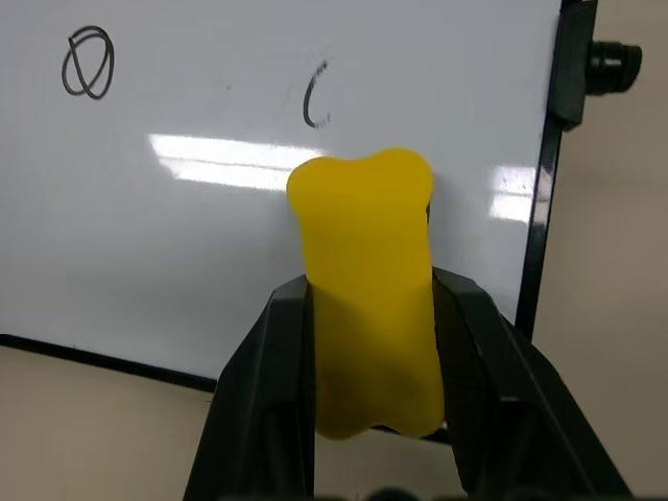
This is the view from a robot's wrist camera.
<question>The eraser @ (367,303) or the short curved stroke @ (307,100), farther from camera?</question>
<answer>My answer is the short curved stroke.</answer>
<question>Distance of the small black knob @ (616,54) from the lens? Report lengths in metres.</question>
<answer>It's 0.104 metres away.</answer>
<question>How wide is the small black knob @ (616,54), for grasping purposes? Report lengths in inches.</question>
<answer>Something like 0.5 inches.</answer>
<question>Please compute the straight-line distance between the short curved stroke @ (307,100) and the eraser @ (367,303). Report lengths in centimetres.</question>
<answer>Close to 6.4 centimetres.</answer>
